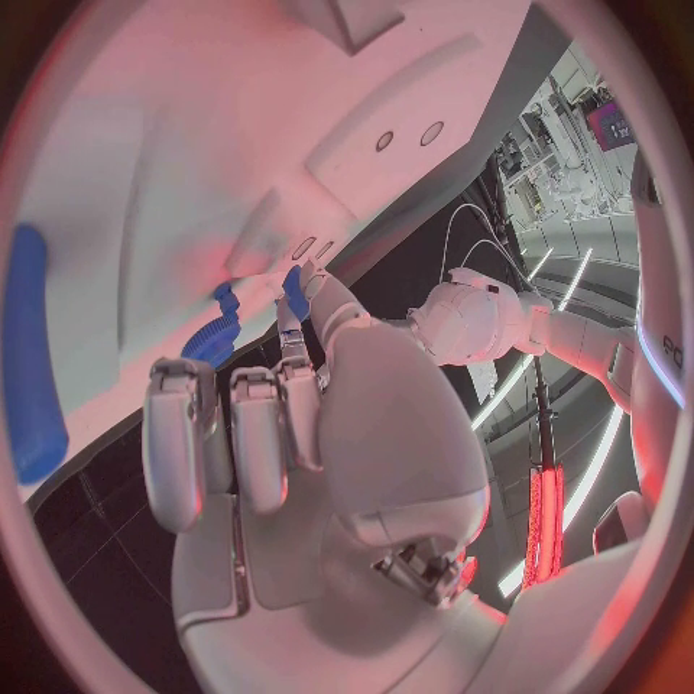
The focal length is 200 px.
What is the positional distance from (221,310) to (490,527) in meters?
3.232

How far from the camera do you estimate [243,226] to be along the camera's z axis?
3.57 inches

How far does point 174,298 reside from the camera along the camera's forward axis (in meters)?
0.088

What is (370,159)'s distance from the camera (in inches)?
3.99

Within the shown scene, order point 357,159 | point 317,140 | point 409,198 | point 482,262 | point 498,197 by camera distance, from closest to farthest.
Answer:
point 317,140, point 357,159, point 409,198, point 498,197, point 482,262

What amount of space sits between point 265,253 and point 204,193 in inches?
2.49

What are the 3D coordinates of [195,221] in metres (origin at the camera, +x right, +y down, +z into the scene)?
(-0.063, -0.043, 0.065)

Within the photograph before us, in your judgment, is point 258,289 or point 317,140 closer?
point 317,140

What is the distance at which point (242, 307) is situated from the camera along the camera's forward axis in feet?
0.588

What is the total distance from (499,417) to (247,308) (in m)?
3.910

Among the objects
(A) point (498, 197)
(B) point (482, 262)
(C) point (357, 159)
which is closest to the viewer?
(C) point (357, 159)

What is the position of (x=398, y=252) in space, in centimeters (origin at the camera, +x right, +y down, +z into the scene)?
(20.8, -26.9, 65.4)

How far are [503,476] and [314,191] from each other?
323.1cm

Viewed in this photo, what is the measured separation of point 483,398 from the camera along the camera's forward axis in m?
1.066

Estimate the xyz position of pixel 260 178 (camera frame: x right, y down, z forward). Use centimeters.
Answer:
(-3.6, -6.2, 7.3)

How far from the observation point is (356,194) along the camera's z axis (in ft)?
0.432

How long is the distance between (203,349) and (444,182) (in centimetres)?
39.9

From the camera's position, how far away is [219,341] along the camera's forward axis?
0.155m

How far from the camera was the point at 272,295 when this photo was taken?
0.719 ft

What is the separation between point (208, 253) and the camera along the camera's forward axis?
0.087m

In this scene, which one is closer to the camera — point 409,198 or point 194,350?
point 194,350

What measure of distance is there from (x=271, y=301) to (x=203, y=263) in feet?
0.472

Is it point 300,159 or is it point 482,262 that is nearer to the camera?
point 300,159
